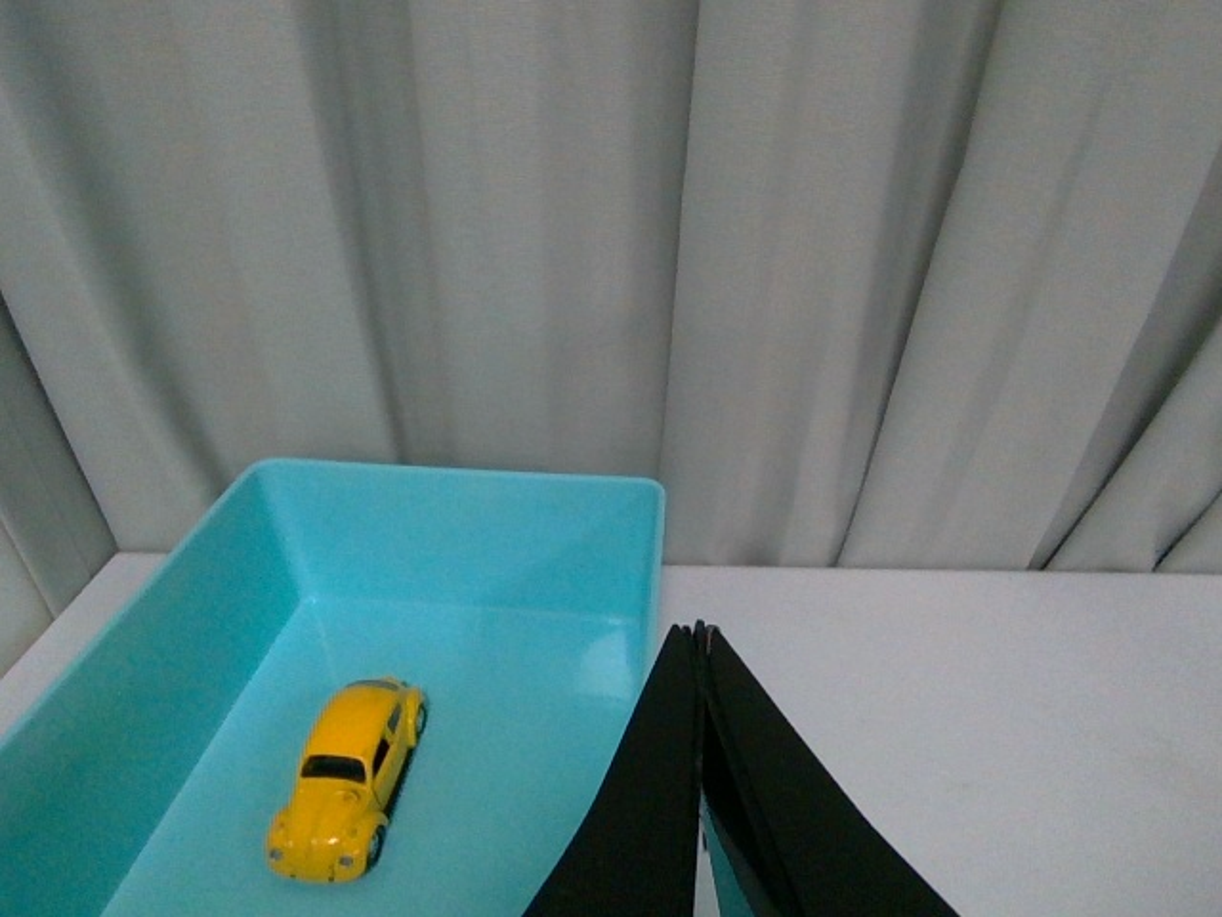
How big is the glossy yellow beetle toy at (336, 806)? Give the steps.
Real size ≈ 9.3 cm
Edges: (311, 879), (381, 678)
Size in pixels = √((381 − 311)² + (879 − 678)²) = 213 px
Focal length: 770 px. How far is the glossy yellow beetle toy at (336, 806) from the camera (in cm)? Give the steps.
Depth = focal length × real size / size in pixels = 770 × 9.3 / 213 = 33.6 cm
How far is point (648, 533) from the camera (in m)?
0.434
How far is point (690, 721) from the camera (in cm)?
7.9
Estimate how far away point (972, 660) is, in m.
0.465
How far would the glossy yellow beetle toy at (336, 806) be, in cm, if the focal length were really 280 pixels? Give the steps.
Depth = focal length × real size / size in pixels = 280 × 9.3 / 213 = 12.2 cm
